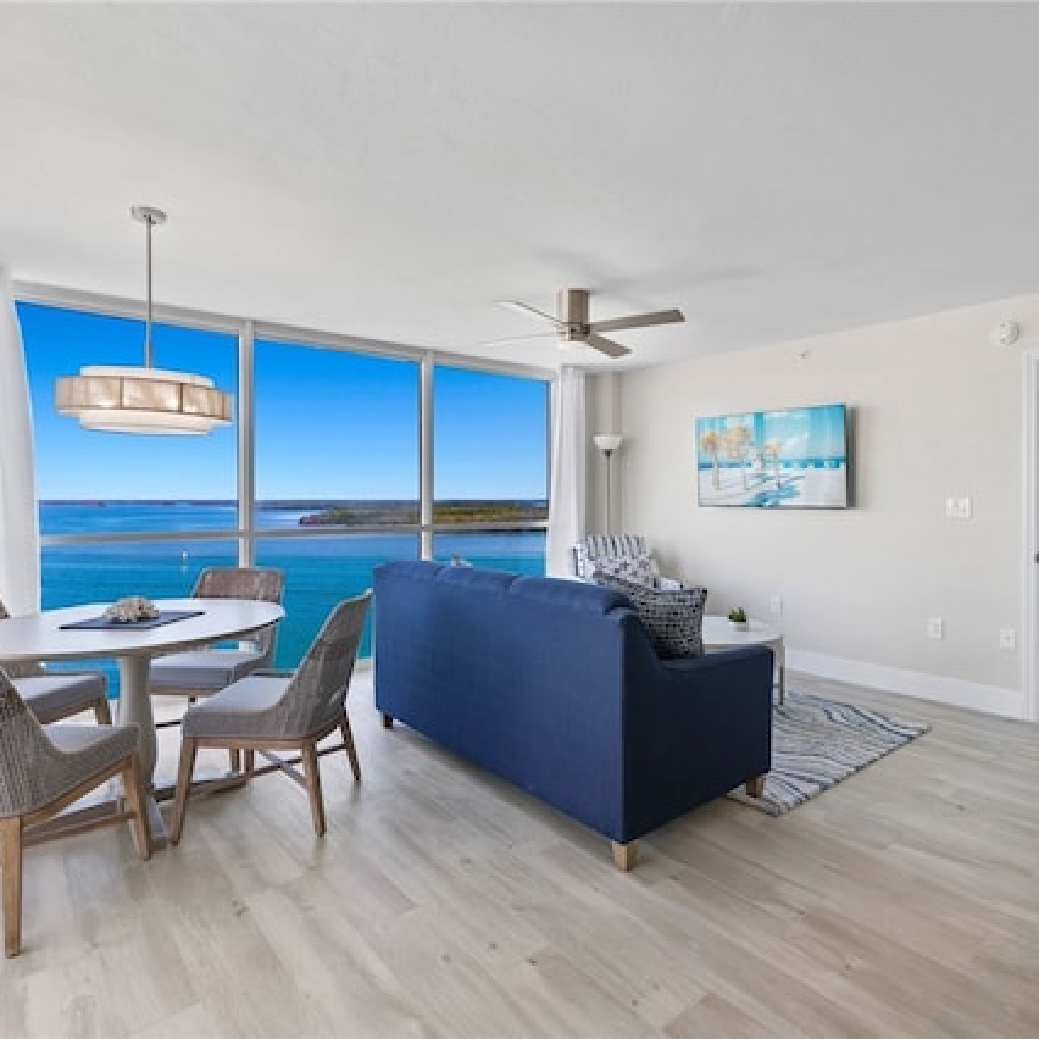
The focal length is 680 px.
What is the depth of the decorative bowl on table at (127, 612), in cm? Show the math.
Opposite edges: (103, 613), (159, 610)
Actual span ≈ 21.7 cm
Span in the image = √((159 - 103)² + (613 - 610)²) = 56 px
Depth = focal length × actual span / span in the image = 680 × 21.7 / 56 = 263.5 cm
